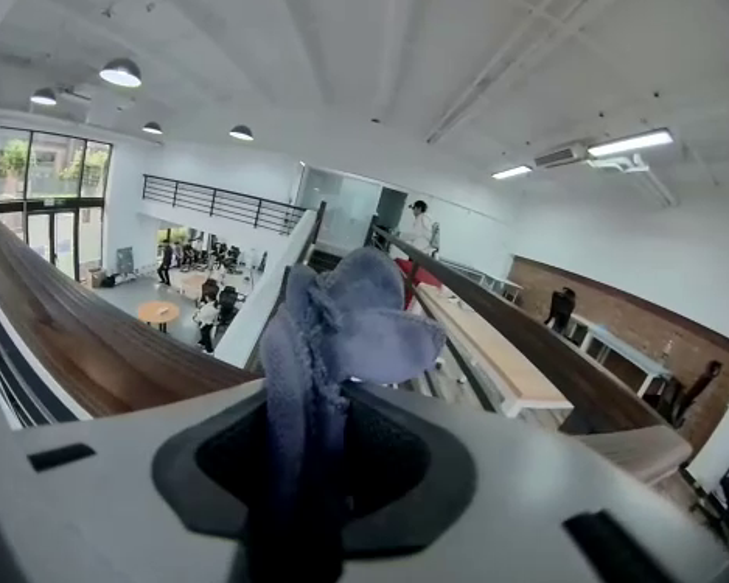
Is pixel (134, 224) in front of pixel (123, 178), as seen from the camera? No
How far is it from pixel (139, 205) over to pixel (496, 100)? 32.6 feet
Which is further off, pixel (139, 205) or pixel (316, 66)? Pixel (139, 205)
Given pixel (496, 100) and pixel (477, 159), return the one farther from the camera. Pixel (477, 159)
